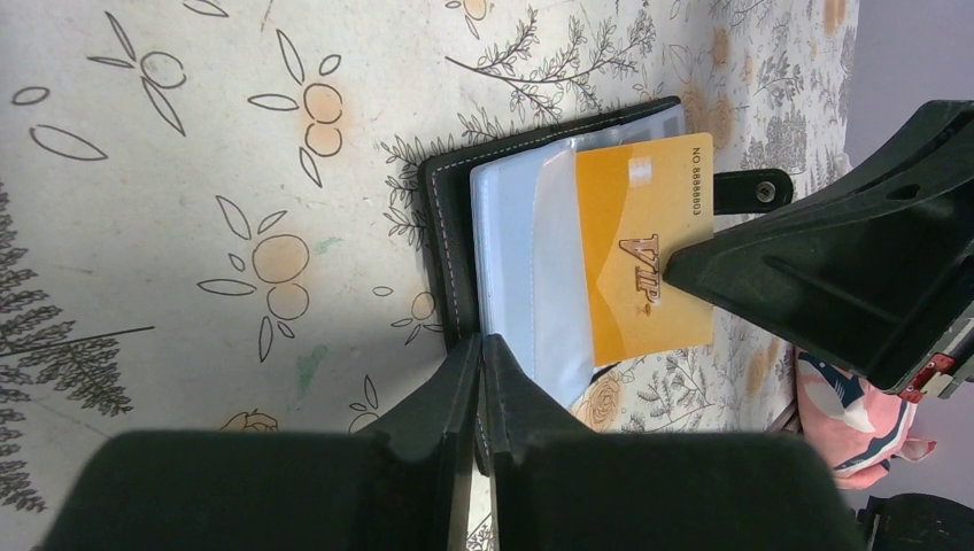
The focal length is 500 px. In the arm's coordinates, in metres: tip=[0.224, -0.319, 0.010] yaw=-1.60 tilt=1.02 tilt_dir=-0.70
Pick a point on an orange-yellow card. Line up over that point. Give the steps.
Orange-yellow card: at (643, 180)
Where the gripper would land: (466, 338)
Gap right in the image ≈ 0.069 m
Gap up in the image ≈ 0.050 m
Image right, in the arm's axes = (cos(yaw), sin(yaw)) = (cos(-1.60), sin(-1.60)) = (-0.029, -1.000)
Image up, in the arm's axes = (-sin(yaw), cos(yaw)) = (1.000, -0.029)
Move = gap right * image right + gap up * image up = 0.069 * (-0.029, -1.000) + 0.050 * (1.000, -0.029) = (0.048, -0.070) m
Target = tip + move = (0.224, -0.319) + (0.048, -0.070) = (0.272, -0.389) m
Length of the move = sqrt(0.048^2 + (-0.070)^2) = 0.085 m
Already lined up (within 0.02 m)? 0.085 >= 0.02, so no
